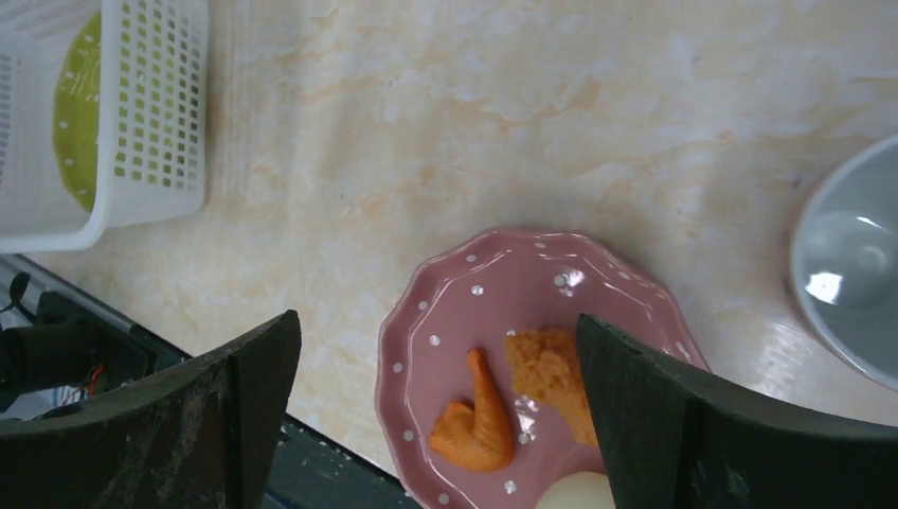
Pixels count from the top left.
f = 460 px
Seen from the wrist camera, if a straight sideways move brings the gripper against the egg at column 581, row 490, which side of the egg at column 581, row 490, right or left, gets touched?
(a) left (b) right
a
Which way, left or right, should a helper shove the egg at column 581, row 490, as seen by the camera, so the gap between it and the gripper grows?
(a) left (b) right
b
